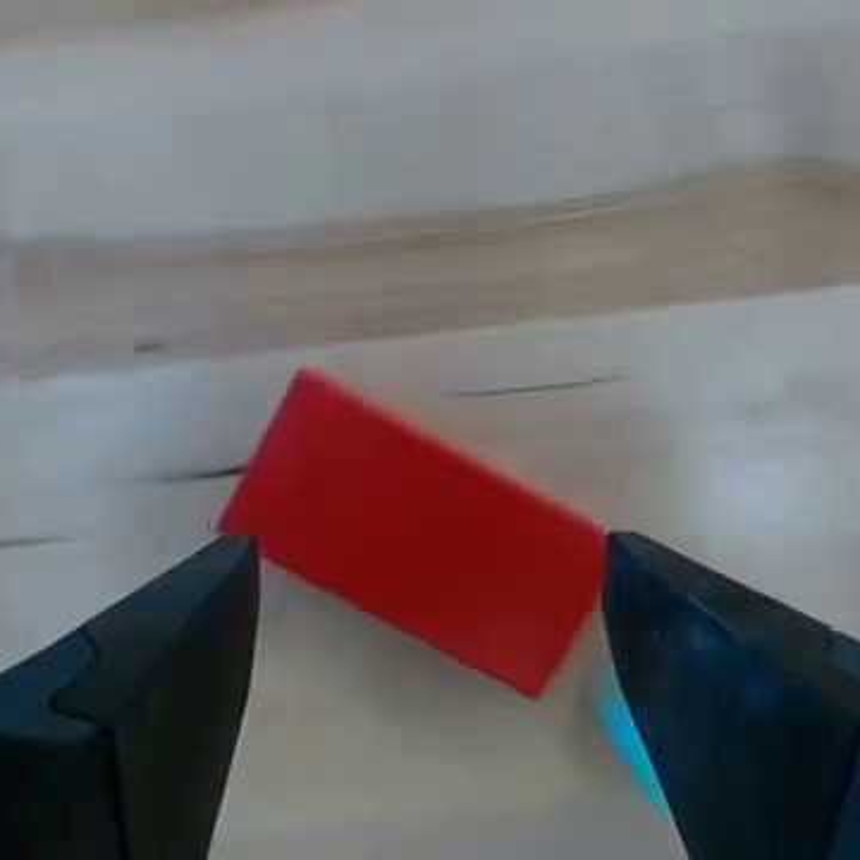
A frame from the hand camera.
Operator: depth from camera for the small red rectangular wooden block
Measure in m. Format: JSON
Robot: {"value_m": 0.123}
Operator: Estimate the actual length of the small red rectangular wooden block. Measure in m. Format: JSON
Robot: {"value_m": 0.060}
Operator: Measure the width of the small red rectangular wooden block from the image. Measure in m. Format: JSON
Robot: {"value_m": 0.029}
